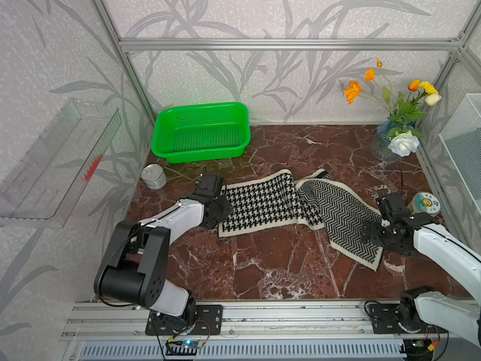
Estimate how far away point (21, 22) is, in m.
0.621
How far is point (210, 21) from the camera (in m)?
0.920
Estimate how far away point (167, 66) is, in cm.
105.2
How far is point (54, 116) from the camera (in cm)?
71.2
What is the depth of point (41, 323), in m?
0.673
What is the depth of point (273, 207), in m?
0.968
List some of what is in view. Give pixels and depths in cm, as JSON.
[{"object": "glass vase with flowers", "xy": [396, 134], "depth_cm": 83.8}, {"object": "silver tin can", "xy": [154, 176], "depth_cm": 98.7}]
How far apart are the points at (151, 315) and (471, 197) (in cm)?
94.8
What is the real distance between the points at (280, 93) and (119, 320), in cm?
93.1
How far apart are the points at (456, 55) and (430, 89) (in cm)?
18.9
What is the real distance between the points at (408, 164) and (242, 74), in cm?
75.2
